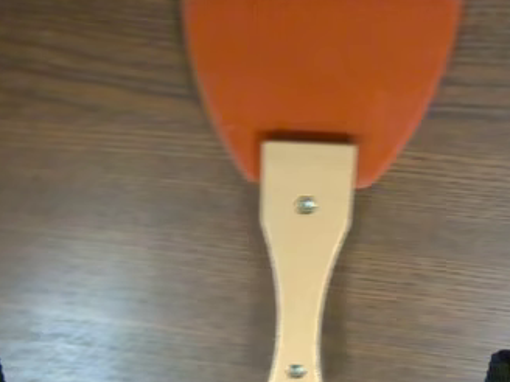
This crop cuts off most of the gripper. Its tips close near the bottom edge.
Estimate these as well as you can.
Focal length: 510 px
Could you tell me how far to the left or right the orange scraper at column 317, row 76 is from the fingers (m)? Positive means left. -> -0.026
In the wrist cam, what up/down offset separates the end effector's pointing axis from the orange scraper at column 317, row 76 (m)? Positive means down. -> -0.032
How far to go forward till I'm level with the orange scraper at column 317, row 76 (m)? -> 0.114
